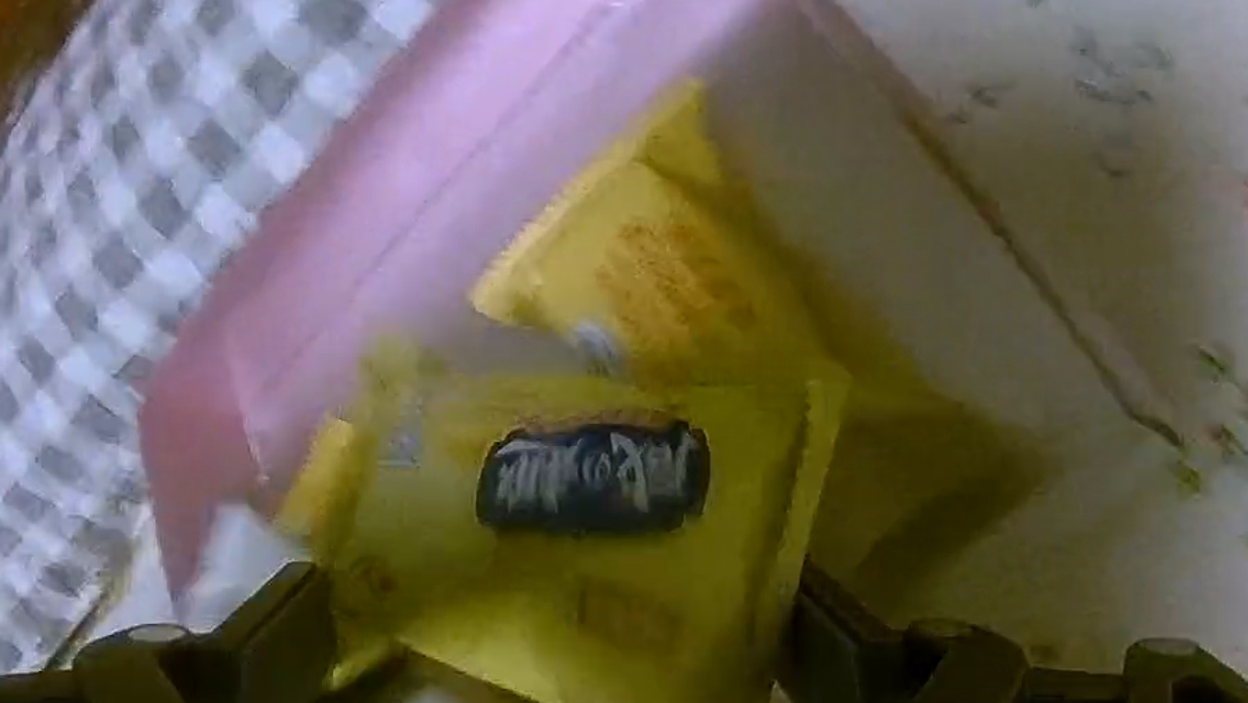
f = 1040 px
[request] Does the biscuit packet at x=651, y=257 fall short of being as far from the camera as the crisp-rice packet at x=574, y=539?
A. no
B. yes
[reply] A
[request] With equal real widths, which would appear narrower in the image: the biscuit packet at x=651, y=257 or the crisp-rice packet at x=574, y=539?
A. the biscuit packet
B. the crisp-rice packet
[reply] A
